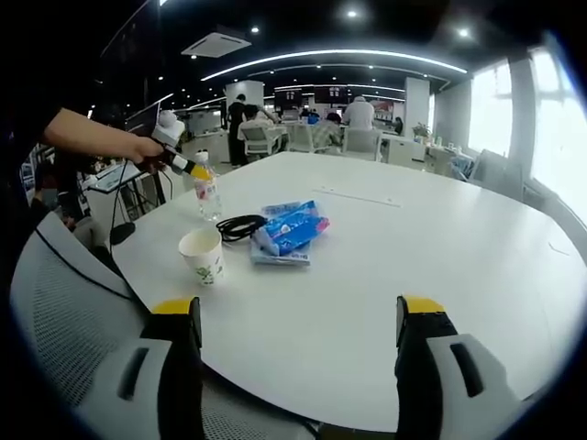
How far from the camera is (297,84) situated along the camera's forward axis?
17.427 feet

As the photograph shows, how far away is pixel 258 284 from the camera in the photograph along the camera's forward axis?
0.295 m

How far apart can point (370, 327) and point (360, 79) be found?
6677 mm

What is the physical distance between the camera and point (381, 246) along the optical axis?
0.375 meters

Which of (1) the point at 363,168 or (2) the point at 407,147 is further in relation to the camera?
(2) the point at 407,147

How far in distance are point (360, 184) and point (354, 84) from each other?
6.085m

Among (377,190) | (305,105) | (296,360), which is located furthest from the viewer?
(305,105)

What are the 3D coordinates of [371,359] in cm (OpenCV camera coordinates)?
(9.0, 17.5, 17.4)

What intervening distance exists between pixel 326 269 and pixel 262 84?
6809 millimetres

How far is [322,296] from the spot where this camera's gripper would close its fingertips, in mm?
162

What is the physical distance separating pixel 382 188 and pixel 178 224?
694mm

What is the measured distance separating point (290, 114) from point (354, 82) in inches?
131.28

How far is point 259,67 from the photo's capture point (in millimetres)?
4467

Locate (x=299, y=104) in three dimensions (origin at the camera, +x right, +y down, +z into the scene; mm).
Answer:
(48, -2137, 3280)

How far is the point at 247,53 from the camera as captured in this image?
3449 millimetres

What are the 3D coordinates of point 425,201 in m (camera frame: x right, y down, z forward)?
(0.452, -0.053, 0.575)

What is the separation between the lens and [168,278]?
29.2 centimetres

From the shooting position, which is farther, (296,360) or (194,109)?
(194,109)

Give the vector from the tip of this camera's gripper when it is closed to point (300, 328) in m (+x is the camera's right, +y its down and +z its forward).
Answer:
(-0.007, 0.093, 0.097)

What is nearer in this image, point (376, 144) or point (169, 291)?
point (169, 291)

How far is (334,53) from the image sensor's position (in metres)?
3.570

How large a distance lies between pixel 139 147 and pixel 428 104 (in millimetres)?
6331

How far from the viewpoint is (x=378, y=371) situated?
15.7 cm

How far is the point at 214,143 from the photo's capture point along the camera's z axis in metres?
4.466

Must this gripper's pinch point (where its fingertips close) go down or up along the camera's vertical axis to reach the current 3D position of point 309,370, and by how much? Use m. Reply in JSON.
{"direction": "down", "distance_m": 0.123}

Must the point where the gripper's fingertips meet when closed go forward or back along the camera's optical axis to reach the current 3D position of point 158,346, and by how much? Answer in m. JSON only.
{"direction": "back", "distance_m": 0.078}

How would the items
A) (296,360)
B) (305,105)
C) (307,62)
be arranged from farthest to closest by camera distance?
(307,62) > (305,105) > (296,360)
